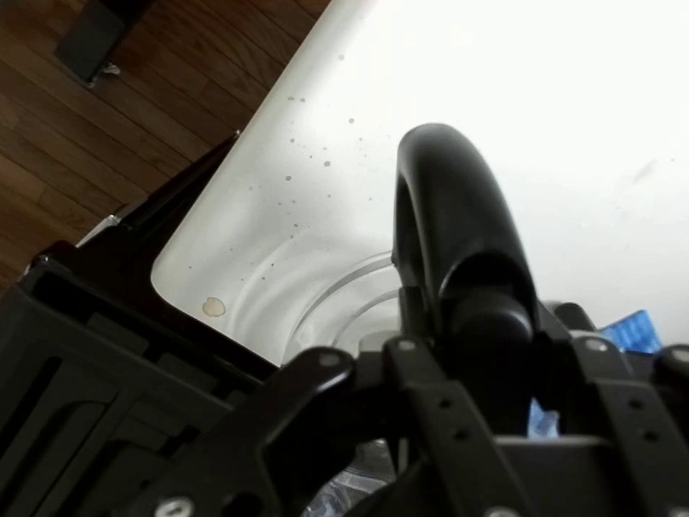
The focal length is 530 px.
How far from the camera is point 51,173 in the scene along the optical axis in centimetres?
123.1

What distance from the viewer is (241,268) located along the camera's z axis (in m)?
0.301

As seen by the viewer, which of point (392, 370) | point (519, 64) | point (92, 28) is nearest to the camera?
point (392, 370)

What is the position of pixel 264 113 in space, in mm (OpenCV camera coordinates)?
(-41, -76, 277)

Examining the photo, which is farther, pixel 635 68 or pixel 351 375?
pixel 635 68

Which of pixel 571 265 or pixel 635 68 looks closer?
pixel 635 68

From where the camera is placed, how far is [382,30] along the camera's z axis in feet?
0.855

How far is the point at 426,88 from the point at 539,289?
136 mm

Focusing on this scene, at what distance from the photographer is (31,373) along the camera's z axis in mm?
289

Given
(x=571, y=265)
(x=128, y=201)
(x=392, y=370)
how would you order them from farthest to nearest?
(x=128, y=201)
(x=571, y=265)
(x=392, y=370)

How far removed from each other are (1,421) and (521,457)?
1.020ft

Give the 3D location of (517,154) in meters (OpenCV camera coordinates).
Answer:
(0.095, -0.057, 0.284)

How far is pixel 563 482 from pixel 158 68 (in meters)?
1.233

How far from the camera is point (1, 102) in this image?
3.849 feet

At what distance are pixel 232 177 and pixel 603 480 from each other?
0.240 metres

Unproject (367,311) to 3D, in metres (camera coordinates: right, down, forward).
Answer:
(0.014, 0.031, 0.312)

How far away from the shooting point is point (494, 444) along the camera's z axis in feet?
0.276

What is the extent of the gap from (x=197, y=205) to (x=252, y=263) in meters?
0.046

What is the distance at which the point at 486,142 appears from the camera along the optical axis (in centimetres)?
28.2

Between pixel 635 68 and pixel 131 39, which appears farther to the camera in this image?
pixel 131 39

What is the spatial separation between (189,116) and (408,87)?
40.11 inches

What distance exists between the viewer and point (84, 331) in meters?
0.278

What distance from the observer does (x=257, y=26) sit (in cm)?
112.0
